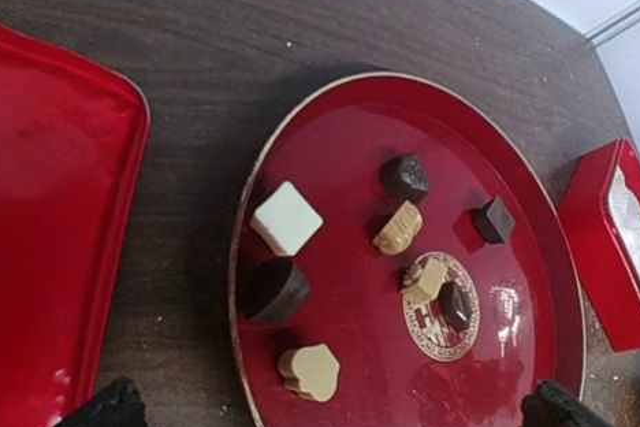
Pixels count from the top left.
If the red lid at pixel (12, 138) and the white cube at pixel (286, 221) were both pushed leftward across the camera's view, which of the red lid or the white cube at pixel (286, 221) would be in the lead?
the red lid

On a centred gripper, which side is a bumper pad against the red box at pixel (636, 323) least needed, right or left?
left

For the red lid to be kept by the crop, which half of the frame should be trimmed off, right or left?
right

